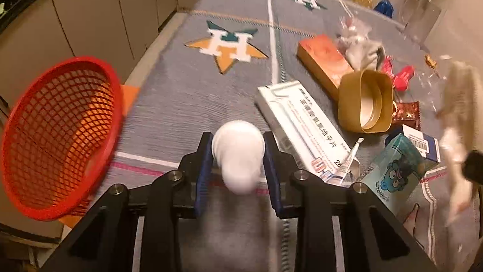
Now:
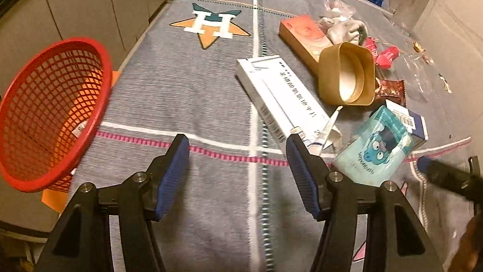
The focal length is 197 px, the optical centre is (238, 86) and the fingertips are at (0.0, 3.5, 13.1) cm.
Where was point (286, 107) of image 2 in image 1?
[307, 138]
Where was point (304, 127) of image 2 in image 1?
[325, 158]
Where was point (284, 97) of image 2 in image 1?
[305, 127]
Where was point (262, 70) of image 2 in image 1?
[283, 98]
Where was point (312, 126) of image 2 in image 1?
[333, 156]
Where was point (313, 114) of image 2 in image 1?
[333, 144]
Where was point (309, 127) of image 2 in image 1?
[329, 158]
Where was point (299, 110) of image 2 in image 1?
[320, 140]
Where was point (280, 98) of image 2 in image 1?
[301, 128]
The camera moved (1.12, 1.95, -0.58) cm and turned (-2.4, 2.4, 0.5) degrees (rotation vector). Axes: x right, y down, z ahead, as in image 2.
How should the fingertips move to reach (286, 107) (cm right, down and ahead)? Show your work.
In image 1: (307, 138)
Lens distortion: too large to triangulate
Depth ≈ 16.8 cm
Right of the camera ≈ 4.2 cm
Down from the camera ≈ 1.9 cm
From the fingertips = (right, down, depth) - fingertips = (4.2, 1.9, 16.8) - (0.0, 3.5, 13.1) = (4.2, -1.6, 3.7) cm
Is that point where the fingertips would close? no
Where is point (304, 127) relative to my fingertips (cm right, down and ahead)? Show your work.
In image 1: (325, 158)
Lens distortion: too large to triangulate
Depth ≈ 15.6 cm
Right of the camera ≈ 5.6 cm
Down from the camera ≈ 3.5 cm
From the fingertips = (right, down, depth) - fingertips = (5.6, 3.5, 15.6) - (0.0, 3.5, 13.1) = (5.6, 0.0, 2.5) cm
Is that point where the fingertips would close? no
